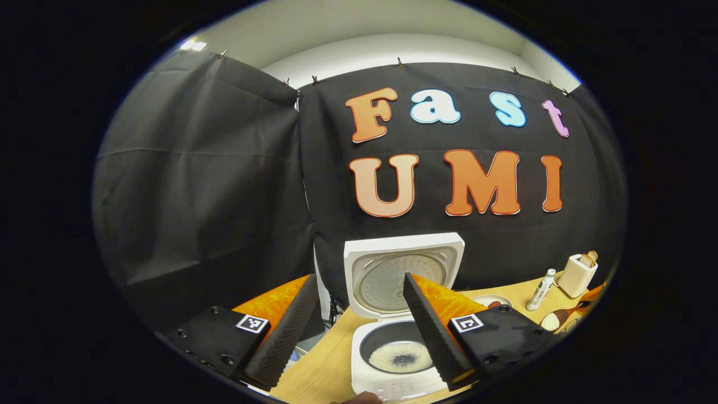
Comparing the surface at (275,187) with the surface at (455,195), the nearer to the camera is the surface at (455,195).
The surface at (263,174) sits 702 mm from the camera.
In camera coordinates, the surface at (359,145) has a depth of 867 mm.
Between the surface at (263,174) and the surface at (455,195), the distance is 831 mm.
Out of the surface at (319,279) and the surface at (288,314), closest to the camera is the surface at (288,314).
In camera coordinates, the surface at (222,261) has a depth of 459 mm.
